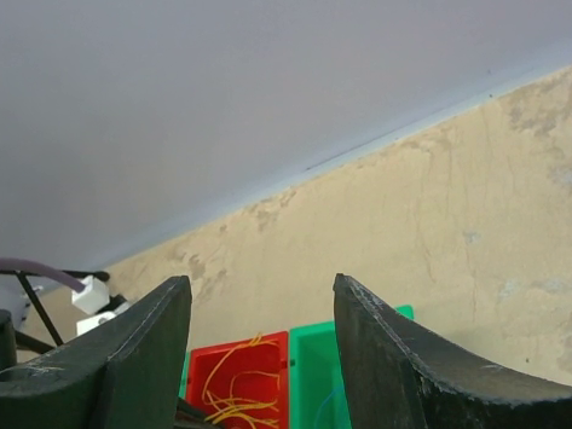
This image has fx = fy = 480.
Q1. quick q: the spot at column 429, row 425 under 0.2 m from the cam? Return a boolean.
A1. true

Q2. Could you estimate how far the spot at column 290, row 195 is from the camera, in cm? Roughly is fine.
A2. approx. 68 cm

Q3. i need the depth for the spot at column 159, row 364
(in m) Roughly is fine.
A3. approx. 0.10 m

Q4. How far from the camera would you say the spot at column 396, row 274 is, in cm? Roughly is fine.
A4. approx. 53 cm

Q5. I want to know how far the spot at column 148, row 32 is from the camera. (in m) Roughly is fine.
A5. approx. 0.55 m

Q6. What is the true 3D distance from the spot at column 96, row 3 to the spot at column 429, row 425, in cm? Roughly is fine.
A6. approx. 58 cm

